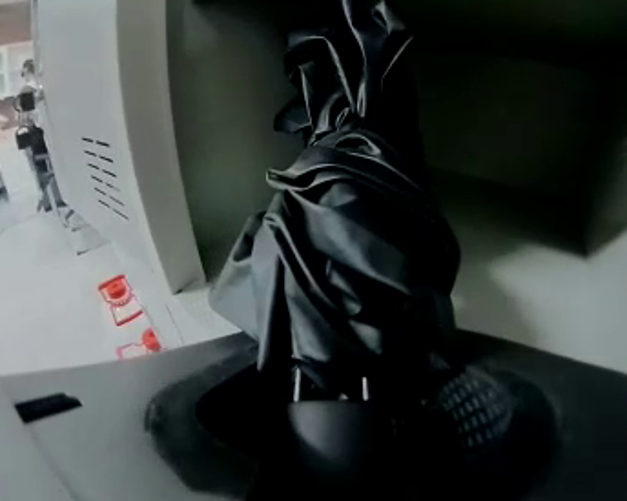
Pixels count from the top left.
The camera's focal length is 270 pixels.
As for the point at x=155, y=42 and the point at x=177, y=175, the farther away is the point at x=177, y=175.
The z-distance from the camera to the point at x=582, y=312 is 0.148 metres.
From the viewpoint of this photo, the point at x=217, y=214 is 0.204 metres away.
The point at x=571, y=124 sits 0.243 metres from the camera.
